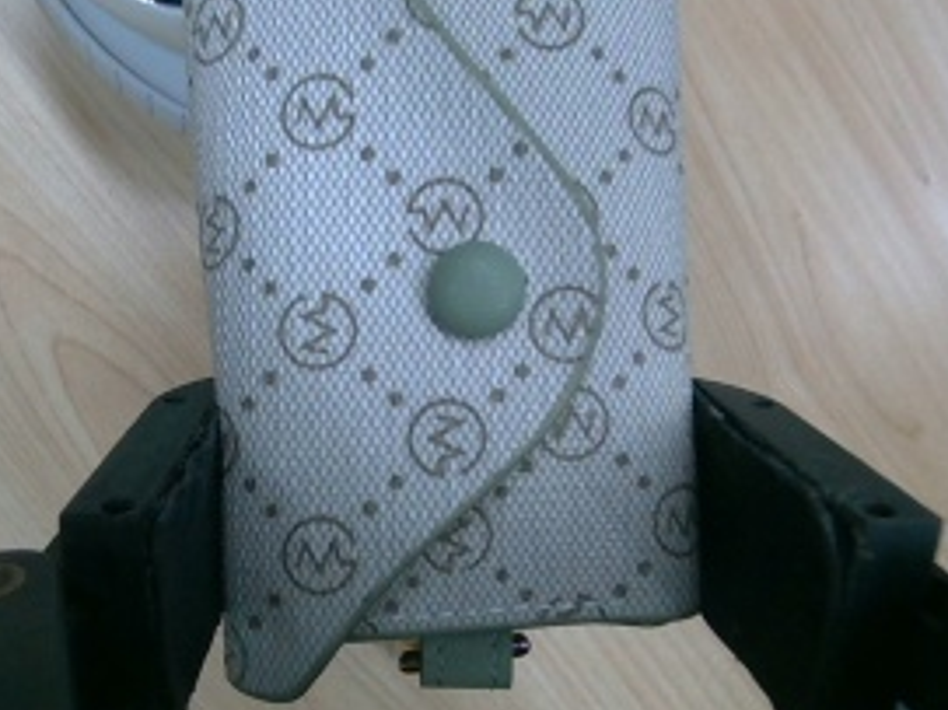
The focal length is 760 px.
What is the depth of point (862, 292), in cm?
27.6
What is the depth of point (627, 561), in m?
0.09
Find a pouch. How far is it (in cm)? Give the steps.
Pixel: (439, 313)
Opposite edges: (216, 331), (685, 313)
Apparent size = √((685 − 216)² + (331 − 313)²) = 469 px
Actual size ≈ 5.3 cm
Distance = focal length × actual size / apparent size = 760 × 5.3 / 469 = 8.6 cm
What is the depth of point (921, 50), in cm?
28.2
